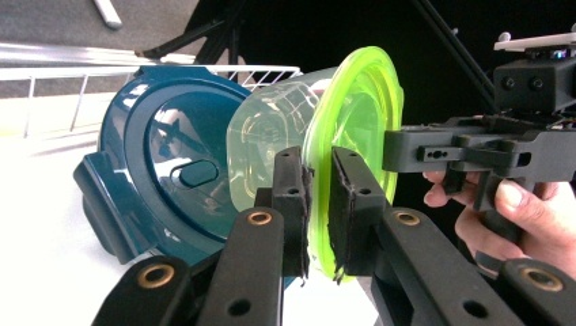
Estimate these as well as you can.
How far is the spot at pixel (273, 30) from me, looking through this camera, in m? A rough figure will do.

1.30 m

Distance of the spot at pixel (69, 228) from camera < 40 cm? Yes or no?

yes

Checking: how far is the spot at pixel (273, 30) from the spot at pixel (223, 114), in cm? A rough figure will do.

123 cm

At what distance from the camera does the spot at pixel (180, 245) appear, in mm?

132 mm

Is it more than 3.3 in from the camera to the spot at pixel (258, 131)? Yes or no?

yes

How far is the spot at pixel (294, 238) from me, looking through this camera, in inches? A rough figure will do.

3 in

